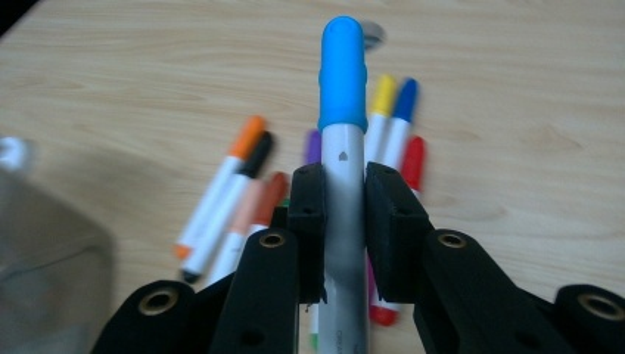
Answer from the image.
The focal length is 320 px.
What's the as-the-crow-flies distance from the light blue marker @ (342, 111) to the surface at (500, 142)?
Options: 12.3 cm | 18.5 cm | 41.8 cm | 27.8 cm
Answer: 18.5 cm
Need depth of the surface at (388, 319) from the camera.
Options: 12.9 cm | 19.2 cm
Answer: 19.2 cm
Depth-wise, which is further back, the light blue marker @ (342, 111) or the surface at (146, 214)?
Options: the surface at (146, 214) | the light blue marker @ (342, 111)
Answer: the surface at (146, 214)
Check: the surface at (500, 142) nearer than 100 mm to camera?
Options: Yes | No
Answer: No
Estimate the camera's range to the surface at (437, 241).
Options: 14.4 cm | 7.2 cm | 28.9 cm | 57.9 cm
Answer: 7.2 cm
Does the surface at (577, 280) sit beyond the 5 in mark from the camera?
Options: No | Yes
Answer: Yes
